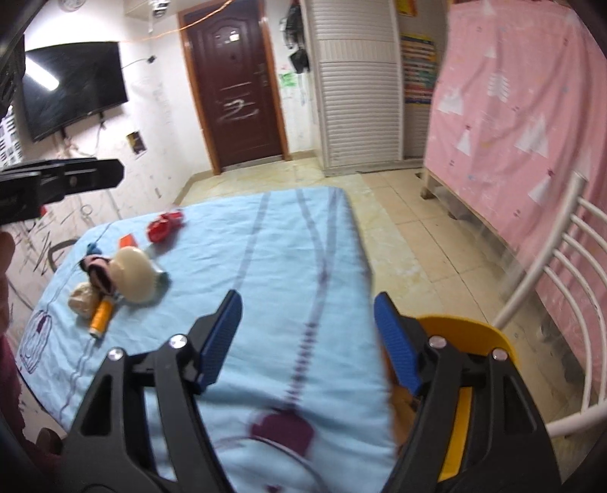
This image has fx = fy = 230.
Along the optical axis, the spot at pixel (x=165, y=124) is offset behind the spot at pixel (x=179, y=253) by 155.0 centimeters.
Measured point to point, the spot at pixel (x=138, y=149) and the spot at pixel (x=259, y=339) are 194.2 centimeters apart.
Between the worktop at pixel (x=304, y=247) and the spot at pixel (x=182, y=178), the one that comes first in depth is the worktop at pixel (x=304, y=247).
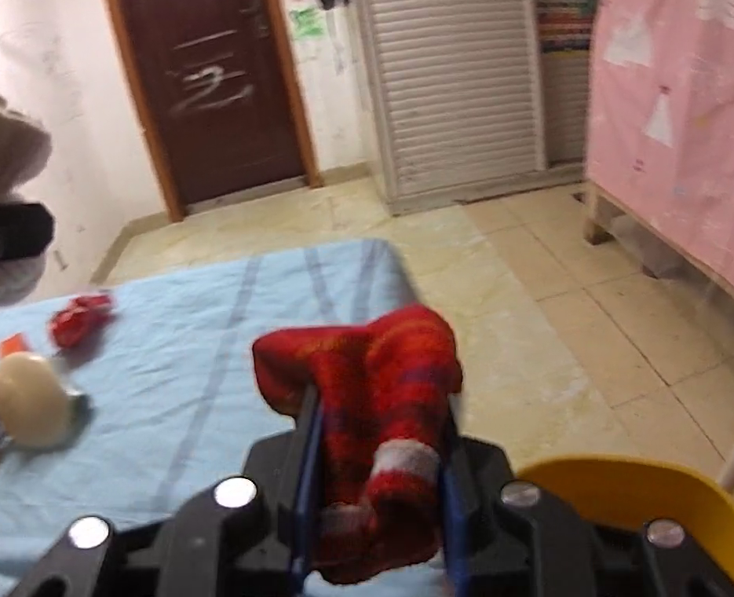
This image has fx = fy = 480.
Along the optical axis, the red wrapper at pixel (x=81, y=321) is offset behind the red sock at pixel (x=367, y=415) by 22.6 centimeters.
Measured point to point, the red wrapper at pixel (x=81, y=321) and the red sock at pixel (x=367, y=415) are 31.7 centimeters apart.
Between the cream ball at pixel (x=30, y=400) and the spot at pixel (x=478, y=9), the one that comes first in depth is the cream ball at pixel (x=30, y=400).
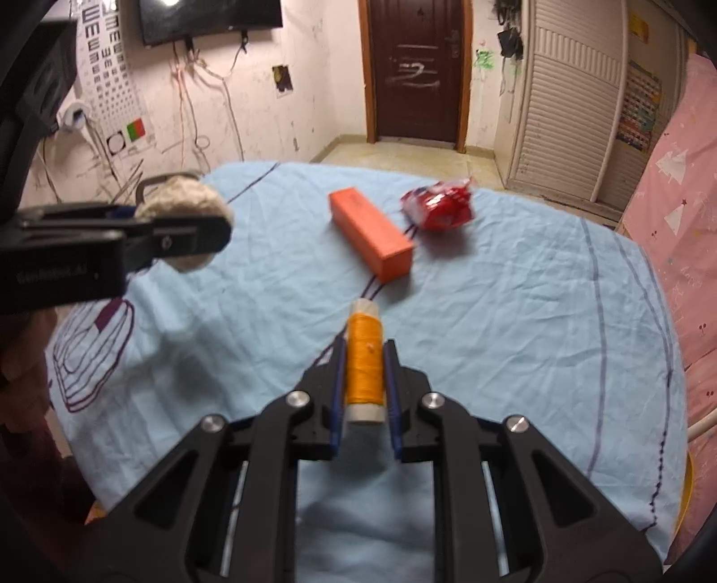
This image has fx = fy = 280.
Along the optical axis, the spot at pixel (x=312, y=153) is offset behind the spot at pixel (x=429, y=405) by 187.7 centimeters.
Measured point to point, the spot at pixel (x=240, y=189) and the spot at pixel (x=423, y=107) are 228.4 centimeters apart.
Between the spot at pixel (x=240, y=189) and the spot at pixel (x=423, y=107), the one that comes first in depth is the spot at pixel (x=240, y=189).
